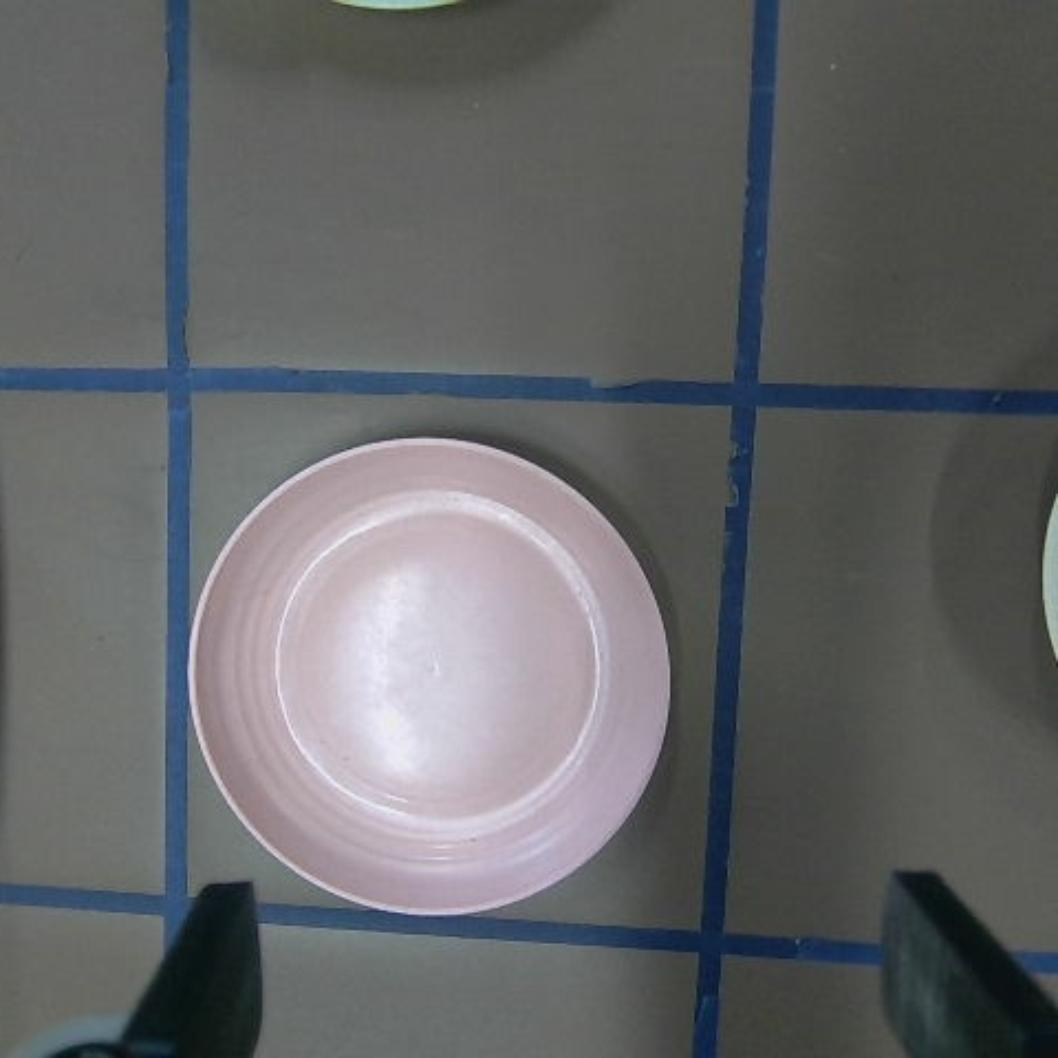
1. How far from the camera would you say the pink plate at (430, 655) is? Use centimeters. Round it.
45
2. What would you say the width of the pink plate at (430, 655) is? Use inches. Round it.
8
